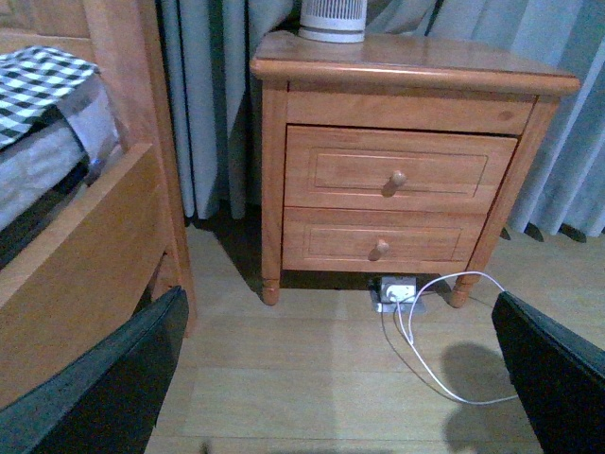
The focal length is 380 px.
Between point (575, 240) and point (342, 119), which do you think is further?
point (575, 240)

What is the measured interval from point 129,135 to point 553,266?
3.263 ft

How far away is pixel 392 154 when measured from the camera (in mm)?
569

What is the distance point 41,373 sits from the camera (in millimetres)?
297

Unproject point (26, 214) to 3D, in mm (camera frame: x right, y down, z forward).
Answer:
(-250, -17, 339)

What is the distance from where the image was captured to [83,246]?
35.1cm

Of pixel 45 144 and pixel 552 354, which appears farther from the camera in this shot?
pixel 45 144

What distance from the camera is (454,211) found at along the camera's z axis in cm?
63.6

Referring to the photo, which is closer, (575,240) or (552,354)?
(552,354)

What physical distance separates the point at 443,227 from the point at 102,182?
52.9 centimetres

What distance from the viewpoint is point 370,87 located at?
0.506m

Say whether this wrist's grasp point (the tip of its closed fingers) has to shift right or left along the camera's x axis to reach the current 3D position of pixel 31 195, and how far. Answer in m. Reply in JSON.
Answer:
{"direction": "left", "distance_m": 0.249}

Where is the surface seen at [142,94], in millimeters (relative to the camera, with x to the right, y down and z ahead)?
(-199, -172, 467)

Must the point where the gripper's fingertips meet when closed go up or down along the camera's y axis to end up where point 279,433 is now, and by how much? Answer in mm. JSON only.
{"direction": "down", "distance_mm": 296}

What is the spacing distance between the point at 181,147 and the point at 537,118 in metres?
0.734

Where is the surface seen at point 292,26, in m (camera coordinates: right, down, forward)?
(-0.019, -0.399, 0.728)

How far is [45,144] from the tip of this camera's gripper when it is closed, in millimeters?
356

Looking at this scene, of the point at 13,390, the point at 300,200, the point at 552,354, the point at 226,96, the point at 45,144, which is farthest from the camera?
the point at 226,96

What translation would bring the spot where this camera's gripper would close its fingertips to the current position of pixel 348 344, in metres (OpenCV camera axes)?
(0.080, 0.201, 0.637)

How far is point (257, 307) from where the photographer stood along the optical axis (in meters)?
0.811

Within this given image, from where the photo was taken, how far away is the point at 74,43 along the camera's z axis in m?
0.442

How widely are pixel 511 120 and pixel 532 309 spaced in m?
0.544

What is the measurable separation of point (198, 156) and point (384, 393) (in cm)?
66.9

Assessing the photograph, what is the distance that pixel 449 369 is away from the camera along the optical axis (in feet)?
2.277

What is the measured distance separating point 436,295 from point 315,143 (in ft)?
1.627

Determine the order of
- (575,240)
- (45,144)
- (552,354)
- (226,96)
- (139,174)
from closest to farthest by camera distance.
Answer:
(552,354) < (45,144) < (139,174) < (226,96) < (575,240)

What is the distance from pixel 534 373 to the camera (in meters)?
0.084
